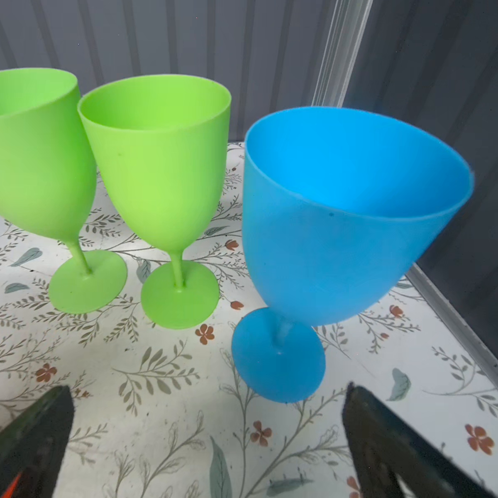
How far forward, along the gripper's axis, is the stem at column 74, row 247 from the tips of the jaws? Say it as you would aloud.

fifteen centimetres

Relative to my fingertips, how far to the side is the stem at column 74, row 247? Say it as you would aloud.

twelve centimetres to the left

